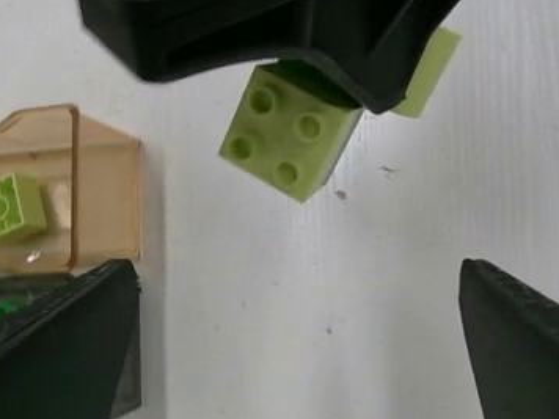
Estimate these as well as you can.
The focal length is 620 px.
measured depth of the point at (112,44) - 10.0 cm.
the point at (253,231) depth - 33.4 cm.
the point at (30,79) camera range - 38.7 cm.
